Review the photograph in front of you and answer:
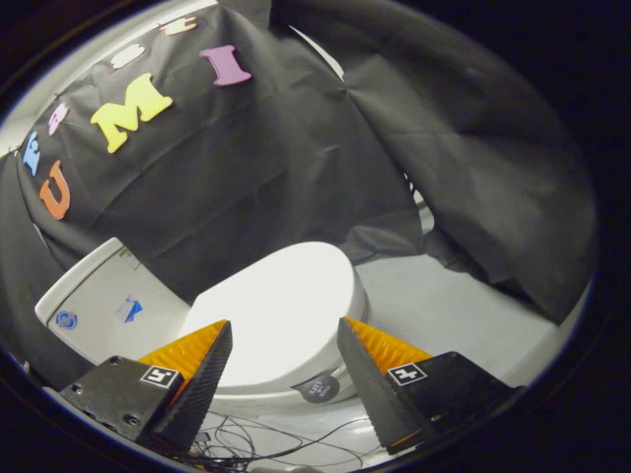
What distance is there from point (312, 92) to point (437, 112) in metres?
0.596

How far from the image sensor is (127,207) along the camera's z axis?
709 millimetres

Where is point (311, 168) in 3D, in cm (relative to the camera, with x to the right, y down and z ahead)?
(-1.3, -37.0, 96.0)

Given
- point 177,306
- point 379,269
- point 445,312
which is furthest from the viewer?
point 379,269

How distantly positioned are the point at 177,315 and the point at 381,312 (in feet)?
2.276

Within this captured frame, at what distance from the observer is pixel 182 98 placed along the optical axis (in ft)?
1.943

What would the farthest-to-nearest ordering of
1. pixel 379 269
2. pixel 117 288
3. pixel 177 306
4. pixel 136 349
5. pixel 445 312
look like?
pixel 379 269 → pixel 445 312 → pixel 177 306 → pixel 117 288 → pixel 136 349

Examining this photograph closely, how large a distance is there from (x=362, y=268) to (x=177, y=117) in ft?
3.967

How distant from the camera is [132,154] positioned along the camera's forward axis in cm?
61.5

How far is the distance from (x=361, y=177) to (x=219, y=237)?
775mm

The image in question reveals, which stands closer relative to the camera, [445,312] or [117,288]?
[117,288]

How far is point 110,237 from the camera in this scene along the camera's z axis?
714 millimetres

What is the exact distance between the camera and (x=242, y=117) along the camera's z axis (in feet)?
2.518

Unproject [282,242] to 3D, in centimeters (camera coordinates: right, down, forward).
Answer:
(-17.4, 3.8, 111.1)

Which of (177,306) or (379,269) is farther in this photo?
(379,269)

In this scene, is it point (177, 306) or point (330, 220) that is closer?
point (177, 306)

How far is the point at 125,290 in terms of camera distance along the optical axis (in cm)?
34.2

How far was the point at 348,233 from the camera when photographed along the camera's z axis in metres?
1.136

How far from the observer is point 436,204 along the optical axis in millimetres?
643

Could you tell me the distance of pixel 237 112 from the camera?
2.445ft

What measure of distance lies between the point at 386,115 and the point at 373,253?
76.1 centimetres

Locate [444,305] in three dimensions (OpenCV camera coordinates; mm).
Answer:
(469, 272, 612)

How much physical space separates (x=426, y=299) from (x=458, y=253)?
0.950 feet
